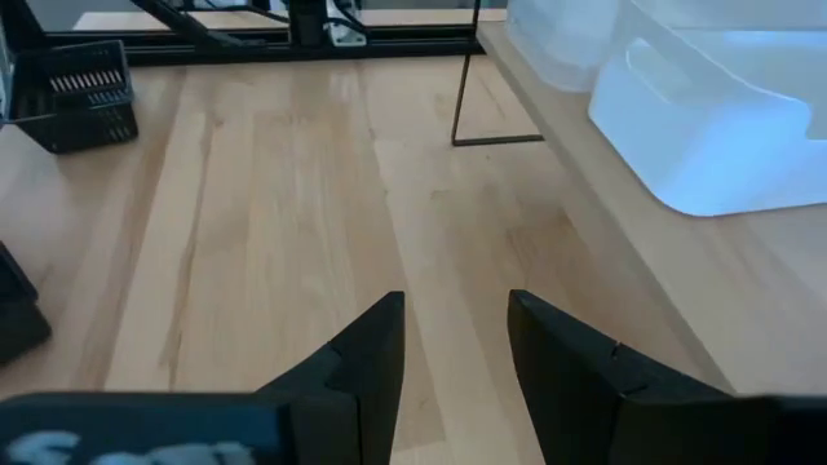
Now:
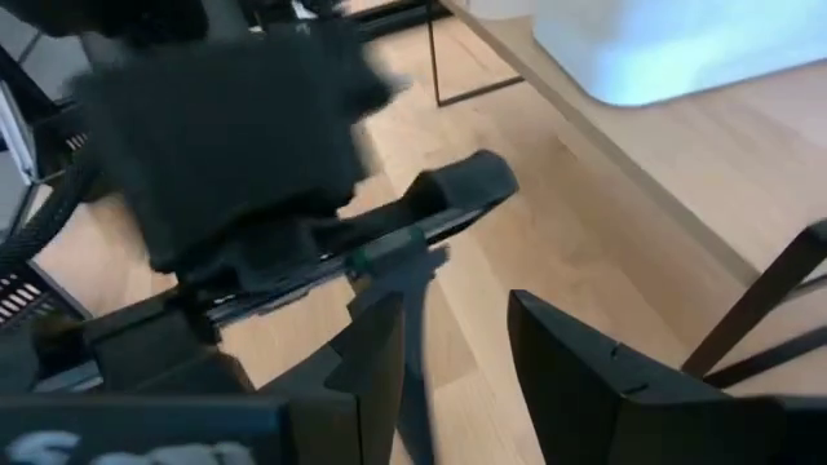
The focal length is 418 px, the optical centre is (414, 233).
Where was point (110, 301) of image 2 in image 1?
[60, 272]
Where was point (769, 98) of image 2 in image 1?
[793, 248]
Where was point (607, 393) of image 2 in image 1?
on the gripper
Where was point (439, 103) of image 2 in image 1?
[454, 143]
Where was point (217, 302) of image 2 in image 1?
moved
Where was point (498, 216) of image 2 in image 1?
[492, 277]
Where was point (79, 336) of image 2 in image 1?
moved
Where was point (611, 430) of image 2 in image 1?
on the gripper
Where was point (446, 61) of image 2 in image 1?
[468, 100]
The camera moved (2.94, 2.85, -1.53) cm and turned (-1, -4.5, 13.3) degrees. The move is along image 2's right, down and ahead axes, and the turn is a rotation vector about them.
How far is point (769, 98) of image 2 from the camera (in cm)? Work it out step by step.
Match in image 1: (793, 248)
Lens distortion: small
With the camera's turn undone = (793, 248) rotated by (1, 4.5, -13.3) degrees = (850, 143)
Shift in x = 850 - 769 = 81 px
Pixels from centre = 850 - 414 = 436 px
Depth = (focal length * move right - pixels from centre * move ahead) / shift = (418 * 2.94 - 436 * (-1.53)) / 81 = (1228.92 - (-667.08)) / 81 = 1896 / 81 = 23.4 cm
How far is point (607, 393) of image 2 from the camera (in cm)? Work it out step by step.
Match in image 1: it moves with the camera, so can't triangulate
Depth: about 6.0 cm
